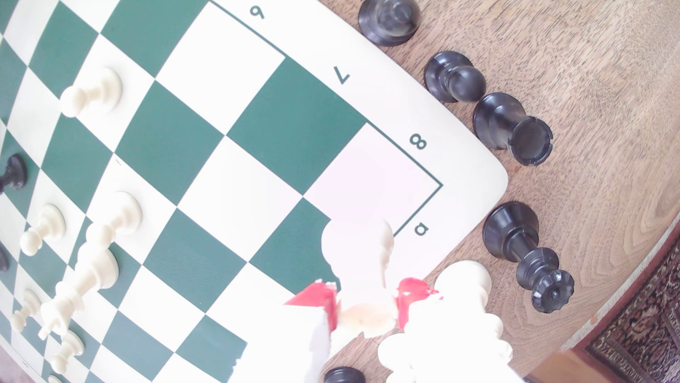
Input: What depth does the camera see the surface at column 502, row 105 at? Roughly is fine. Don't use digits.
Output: Fourteen centimetres.
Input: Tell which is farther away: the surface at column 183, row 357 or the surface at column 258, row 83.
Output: The surface at column 183, row 357.
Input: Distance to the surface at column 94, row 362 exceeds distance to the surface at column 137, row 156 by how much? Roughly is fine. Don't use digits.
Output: Four centimetres.
